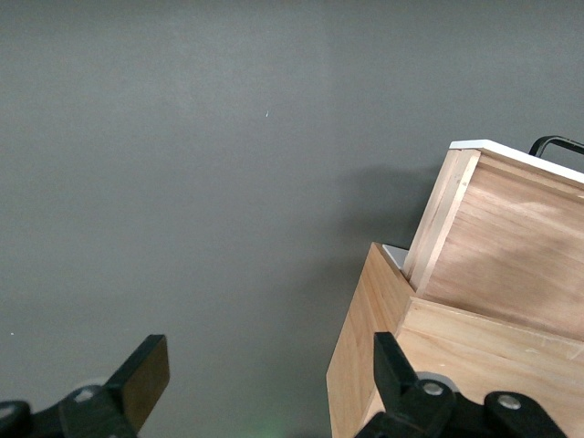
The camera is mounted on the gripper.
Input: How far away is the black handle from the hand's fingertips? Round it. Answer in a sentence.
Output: Measured from the fingertips, the black handle is 40 centimetres away.
